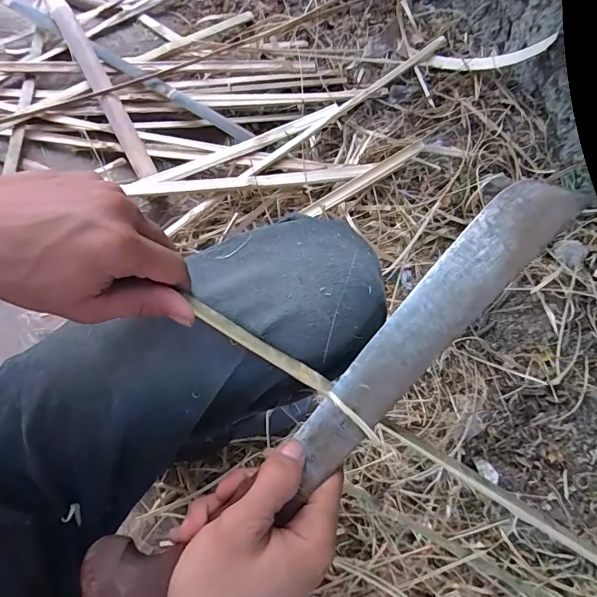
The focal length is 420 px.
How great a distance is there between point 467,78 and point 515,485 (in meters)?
0.795

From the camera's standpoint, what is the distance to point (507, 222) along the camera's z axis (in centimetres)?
28.4

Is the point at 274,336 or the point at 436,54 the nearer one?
the point at 274,336

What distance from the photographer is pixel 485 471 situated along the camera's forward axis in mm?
695

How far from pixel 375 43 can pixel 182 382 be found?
933 millimetres

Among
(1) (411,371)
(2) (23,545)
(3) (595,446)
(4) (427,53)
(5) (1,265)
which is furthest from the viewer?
(4) (427,53)

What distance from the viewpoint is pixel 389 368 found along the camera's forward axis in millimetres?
266

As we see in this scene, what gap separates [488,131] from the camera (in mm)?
839

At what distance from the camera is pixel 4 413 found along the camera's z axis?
0.328 m

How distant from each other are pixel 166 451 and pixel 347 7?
3.675 feet

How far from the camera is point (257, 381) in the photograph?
0.958 feet

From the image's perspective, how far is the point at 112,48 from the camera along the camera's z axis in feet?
3.344

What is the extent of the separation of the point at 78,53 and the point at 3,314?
581 millimetres

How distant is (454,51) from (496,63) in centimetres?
11.1

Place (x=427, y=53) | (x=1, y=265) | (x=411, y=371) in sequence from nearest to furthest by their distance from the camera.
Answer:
(x=1, y=265) → (x=411, y=371) → (x=427, y=53)

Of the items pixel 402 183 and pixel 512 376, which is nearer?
pixel 512 376

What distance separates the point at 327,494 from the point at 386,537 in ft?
1.564

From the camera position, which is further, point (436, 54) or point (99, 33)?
point (99, 33)

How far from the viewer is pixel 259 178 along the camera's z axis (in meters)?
0.823

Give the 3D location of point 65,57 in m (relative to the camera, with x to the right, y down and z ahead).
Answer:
(-0.533, -0.550, 0.954)

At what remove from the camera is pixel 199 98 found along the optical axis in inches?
36.80

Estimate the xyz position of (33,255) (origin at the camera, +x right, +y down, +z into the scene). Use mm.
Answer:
(-135, -22, 212)

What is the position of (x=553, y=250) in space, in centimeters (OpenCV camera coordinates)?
(48.5, -9.1, 79.3)
